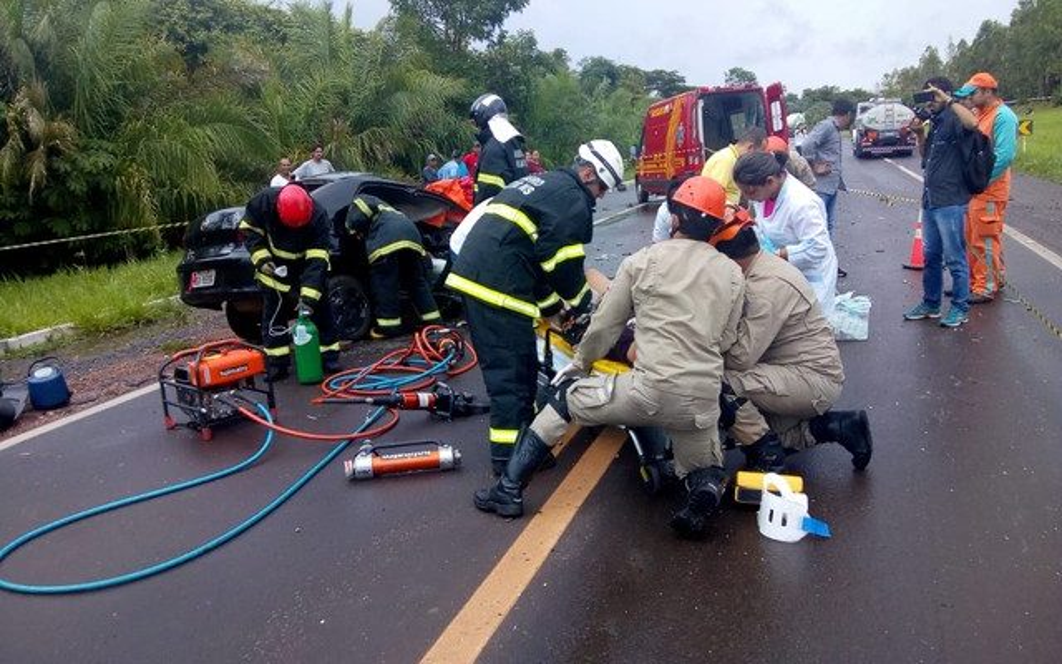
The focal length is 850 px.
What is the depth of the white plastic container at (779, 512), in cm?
345.5
